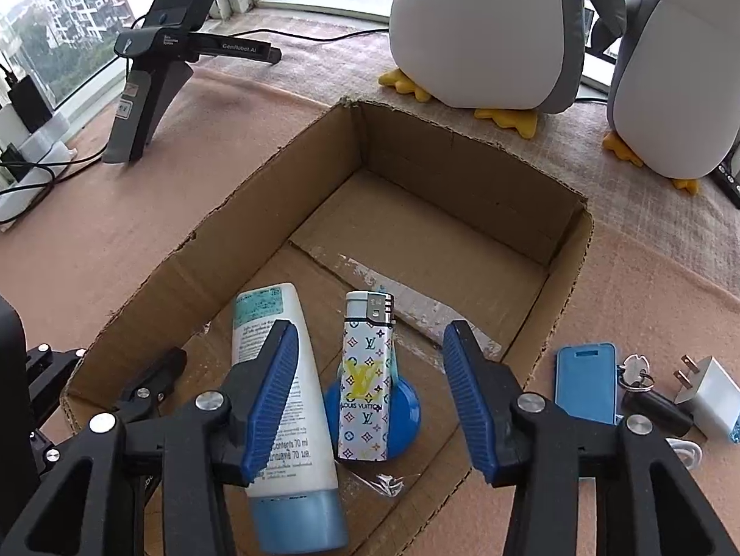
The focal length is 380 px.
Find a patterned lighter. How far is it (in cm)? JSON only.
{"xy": [369, 368], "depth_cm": 16.3}
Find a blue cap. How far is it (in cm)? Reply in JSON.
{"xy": [291, 523], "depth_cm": 12.4}
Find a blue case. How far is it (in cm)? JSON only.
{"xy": [586, 393], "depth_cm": 16.4}
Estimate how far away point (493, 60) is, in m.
0.26
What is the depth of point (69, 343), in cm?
21.6
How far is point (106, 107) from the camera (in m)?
0.40
